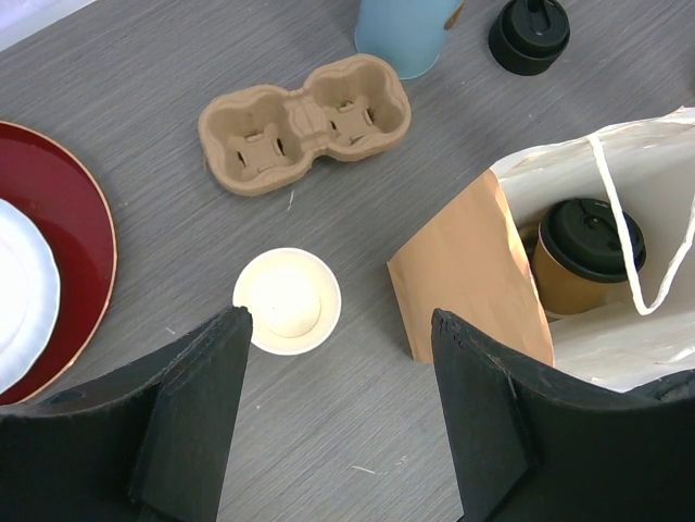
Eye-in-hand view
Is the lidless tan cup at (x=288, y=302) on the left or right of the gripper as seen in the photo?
left

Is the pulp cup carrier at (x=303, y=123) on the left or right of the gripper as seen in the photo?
left

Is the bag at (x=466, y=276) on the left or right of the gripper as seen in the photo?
right

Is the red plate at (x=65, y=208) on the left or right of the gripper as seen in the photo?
left

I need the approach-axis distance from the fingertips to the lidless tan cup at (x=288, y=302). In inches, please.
5

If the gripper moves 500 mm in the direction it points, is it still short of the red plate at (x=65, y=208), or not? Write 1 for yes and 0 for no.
0

